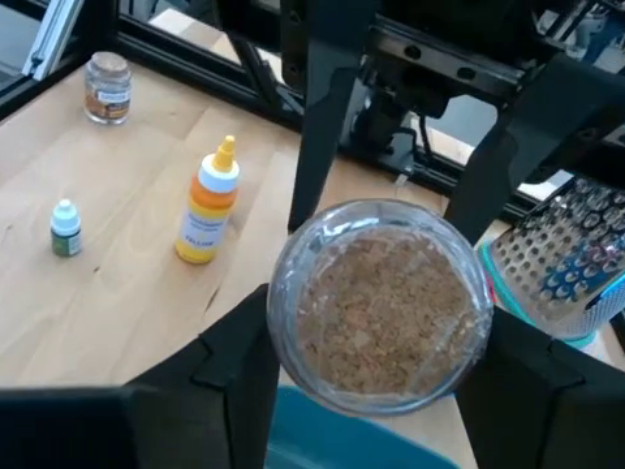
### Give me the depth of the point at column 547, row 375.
62 mm

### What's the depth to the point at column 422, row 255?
67 mm

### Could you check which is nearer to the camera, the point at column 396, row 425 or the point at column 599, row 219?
the point at column 396, row 425

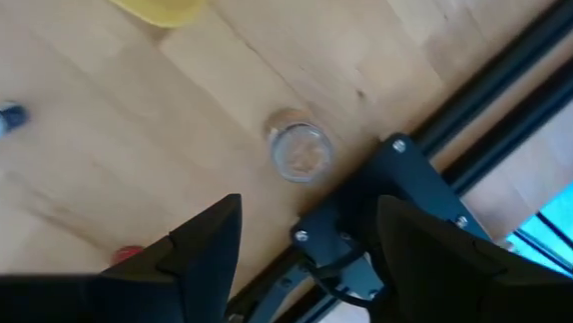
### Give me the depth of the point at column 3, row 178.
230 mm

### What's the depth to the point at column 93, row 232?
259 mm

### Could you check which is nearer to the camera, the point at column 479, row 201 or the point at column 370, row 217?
the point at column 370, row 217

